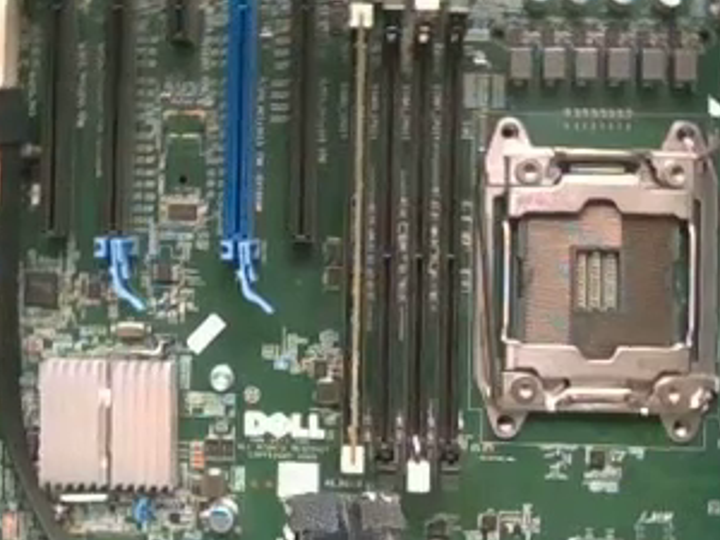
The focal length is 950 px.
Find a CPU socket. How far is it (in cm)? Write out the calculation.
Location: (598, 238)
Opposite edges: (593, 414), (600, 150)
Apparent size = sqrt((600 - 593)**2 + (414 - 150)**2) = 264 px
True size ~ 8.4 cm
Distance = focal length * true size / apparent size = 950 * 8.4 / 264 = 30.2 cm
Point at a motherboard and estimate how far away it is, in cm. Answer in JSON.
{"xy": [433, 210], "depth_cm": 30.9}
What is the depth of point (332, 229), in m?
0.312
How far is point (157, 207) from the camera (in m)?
0.316
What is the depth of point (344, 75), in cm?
31.2
